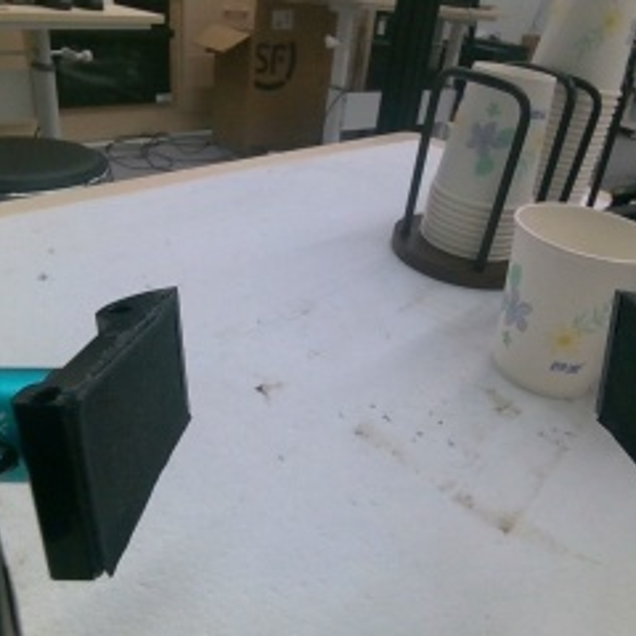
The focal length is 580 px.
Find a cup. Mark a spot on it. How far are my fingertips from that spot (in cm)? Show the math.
Where the fingertips would meet: pixel (391, 355), depth ≈ 11.4 cm
Cup: pixel (586, 255), depth ≈ 24.2 cm
Forward = object depth − fingertip depth = 24.2 − 11.4 = 12.8 cm
Right of the fingertips ≈ 9.4 cm
Down from the fingertips ≈ -3.4 cm
Distance = √(forward² + right² + down²) = √(12.8² + 9.4² + (-3.4)²) = 16.2 cm
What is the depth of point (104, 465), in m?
0.072
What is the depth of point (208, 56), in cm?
285.4
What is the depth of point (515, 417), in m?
0.274
